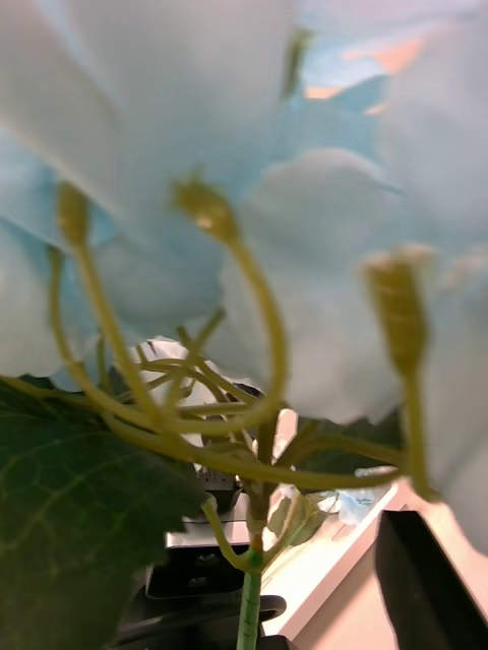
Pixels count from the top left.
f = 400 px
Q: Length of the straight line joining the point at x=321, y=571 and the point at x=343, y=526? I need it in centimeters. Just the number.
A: 6.4
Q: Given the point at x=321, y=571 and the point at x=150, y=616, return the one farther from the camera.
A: point at x=321, y=571
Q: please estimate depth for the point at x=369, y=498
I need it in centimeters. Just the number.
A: 52.2
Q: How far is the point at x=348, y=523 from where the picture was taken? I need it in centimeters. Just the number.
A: 53.2
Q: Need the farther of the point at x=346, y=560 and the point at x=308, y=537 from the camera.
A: point at x=308, y=537
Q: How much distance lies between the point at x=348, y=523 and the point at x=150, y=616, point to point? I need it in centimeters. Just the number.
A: 41.8
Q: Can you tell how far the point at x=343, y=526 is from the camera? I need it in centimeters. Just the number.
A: 54.7
